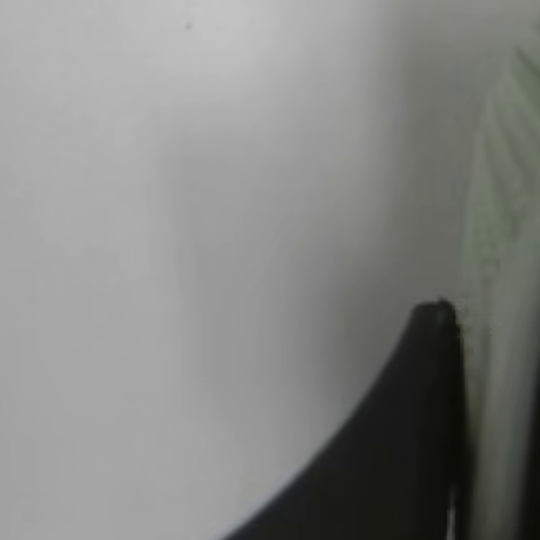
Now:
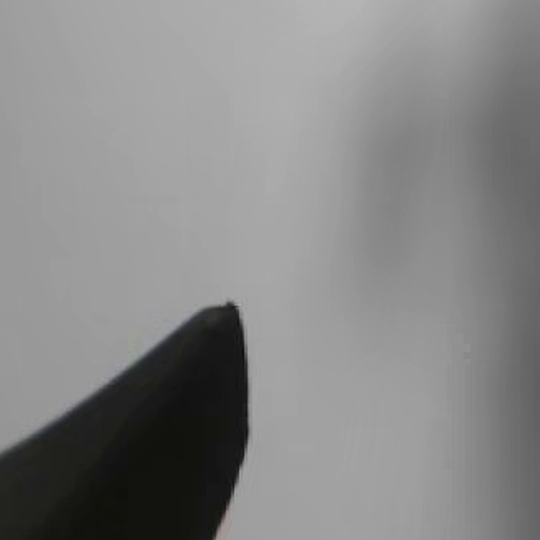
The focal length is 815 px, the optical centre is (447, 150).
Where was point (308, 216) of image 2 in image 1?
out of view
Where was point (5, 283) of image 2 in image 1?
out of view
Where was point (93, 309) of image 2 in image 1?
out of view
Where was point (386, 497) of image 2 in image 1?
out of view
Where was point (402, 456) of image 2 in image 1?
out of view
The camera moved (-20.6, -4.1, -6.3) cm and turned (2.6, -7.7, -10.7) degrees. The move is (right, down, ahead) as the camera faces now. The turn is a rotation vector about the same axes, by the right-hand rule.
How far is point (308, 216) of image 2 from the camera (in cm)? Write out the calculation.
Match in image 1: out of view, so can't triangulate
Estimated depth ≈ 26.8 cm
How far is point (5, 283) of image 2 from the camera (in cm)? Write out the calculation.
Match in image 1: out of view, so can't triangulate
Estimated depth ≈ 27.7 cm
